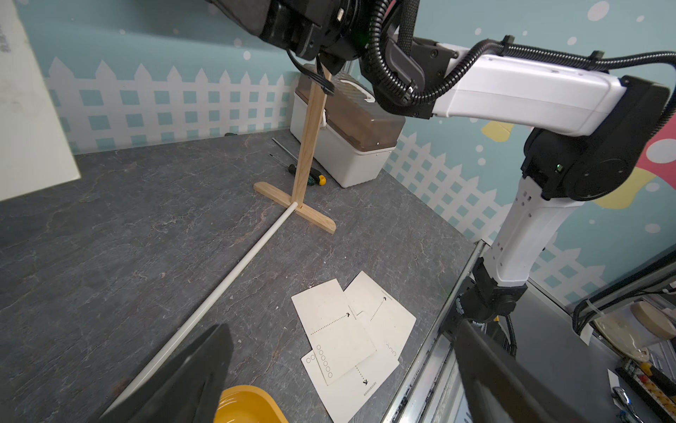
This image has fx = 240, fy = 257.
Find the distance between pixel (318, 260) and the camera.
It's roughly 19.7 in from the lens.
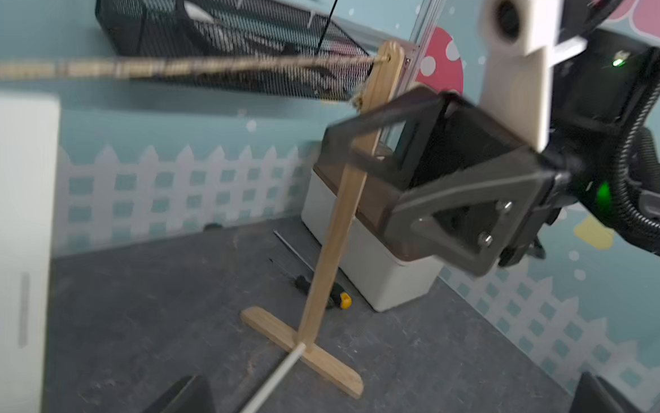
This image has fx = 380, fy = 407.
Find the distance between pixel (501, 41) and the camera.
It's roughly 6.8 in from the lens.
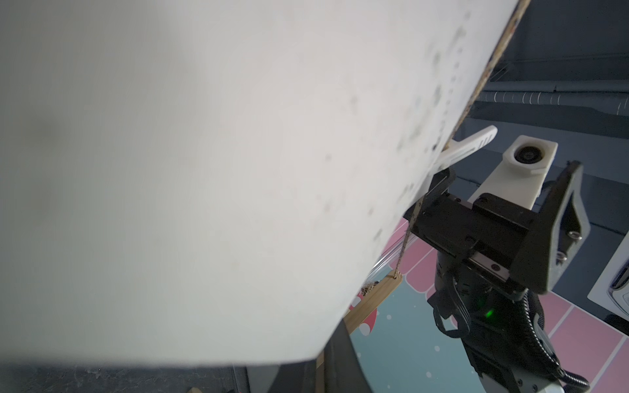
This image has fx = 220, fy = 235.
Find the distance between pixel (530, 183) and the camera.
It's roughly 8.3 in from the lens.
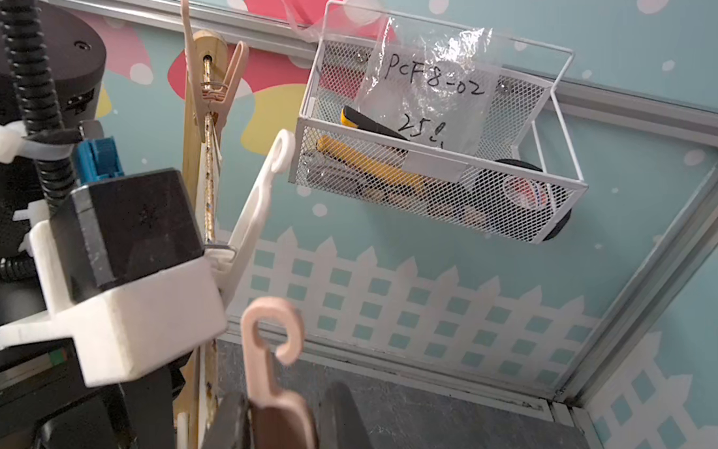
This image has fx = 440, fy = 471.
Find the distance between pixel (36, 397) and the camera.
It's roughly 5.1 in from the lens.
